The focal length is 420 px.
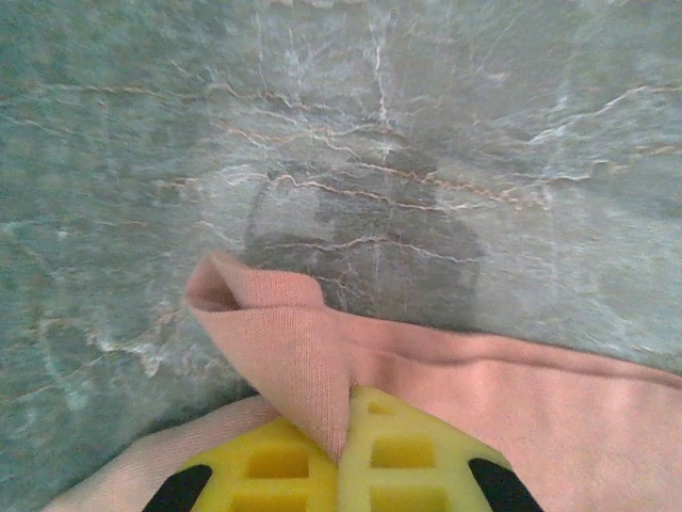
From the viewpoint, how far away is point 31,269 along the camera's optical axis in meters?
0.112

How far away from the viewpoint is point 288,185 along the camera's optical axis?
0.103m

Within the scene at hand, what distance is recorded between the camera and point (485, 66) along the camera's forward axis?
9.5 cm

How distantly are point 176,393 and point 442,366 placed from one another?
7.1 centimetres

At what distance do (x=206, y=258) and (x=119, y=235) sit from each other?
25 mm

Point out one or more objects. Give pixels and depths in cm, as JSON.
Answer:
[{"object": "pink tee", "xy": [512, 405], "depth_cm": 10.1}]

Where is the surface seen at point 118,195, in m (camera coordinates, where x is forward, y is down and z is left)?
(0.107, -0.016, 0.056)

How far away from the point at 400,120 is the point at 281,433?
72 mm

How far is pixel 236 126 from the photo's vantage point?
10.2 cm

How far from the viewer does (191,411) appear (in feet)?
0.371

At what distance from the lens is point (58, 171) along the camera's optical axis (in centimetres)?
10.7

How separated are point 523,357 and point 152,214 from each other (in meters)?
0.099

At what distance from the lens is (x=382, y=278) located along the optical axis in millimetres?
104

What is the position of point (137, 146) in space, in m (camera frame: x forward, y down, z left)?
(0.105, -0.028, 0.050)

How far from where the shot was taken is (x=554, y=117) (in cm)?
9.5
